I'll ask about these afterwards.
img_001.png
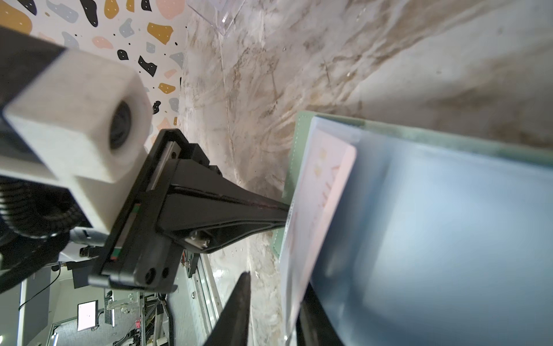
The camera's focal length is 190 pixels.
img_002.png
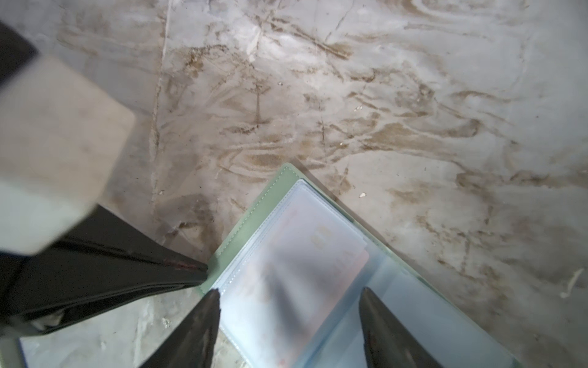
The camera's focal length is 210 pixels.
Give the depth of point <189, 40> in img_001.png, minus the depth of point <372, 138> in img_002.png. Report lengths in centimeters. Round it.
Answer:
27 cm
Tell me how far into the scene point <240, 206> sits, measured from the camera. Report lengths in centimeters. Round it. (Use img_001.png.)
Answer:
13 cm
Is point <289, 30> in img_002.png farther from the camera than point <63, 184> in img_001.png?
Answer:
yes
